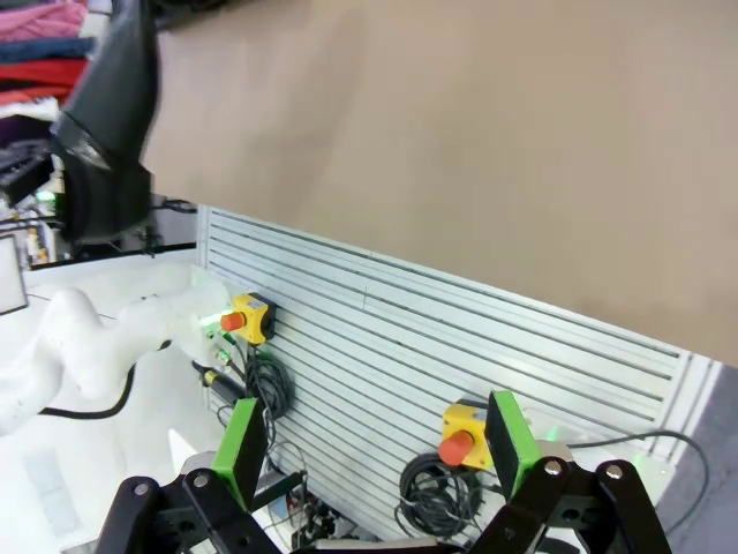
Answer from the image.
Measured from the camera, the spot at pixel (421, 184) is 43.4 cm away.
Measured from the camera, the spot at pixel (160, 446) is 122.5 cm away.
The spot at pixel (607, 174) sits 31.7 cm from the camera.
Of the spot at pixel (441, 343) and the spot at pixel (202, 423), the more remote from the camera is the spot at pixel (202, 423).
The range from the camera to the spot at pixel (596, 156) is 32.0 cm.
